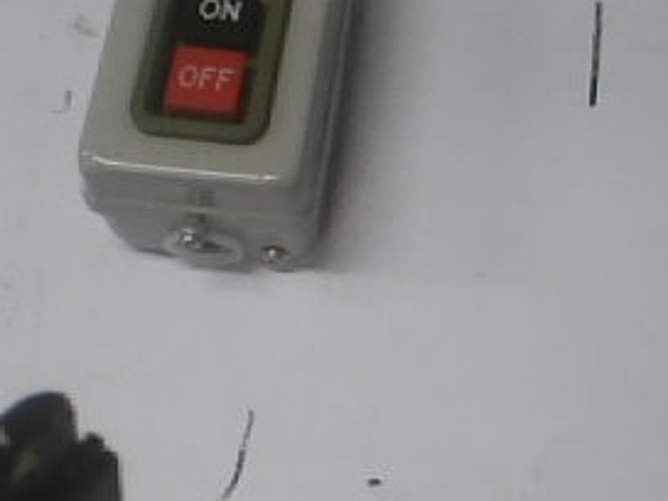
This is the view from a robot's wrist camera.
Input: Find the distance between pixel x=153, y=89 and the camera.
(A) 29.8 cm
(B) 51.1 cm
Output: A
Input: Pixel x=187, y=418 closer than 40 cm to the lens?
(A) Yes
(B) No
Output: A
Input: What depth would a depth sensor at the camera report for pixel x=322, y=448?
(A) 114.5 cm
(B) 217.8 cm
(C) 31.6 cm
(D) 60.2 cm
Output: C
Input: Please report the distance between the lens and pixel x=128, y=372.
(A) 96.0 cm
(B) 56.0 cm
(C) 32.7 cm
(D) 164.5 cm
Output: C
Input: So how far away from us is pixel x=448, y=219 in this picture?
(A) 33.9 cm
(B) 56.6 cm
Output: A
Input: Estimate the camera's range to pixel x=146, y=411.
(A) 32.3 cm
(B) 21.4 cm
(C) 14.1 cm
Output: A
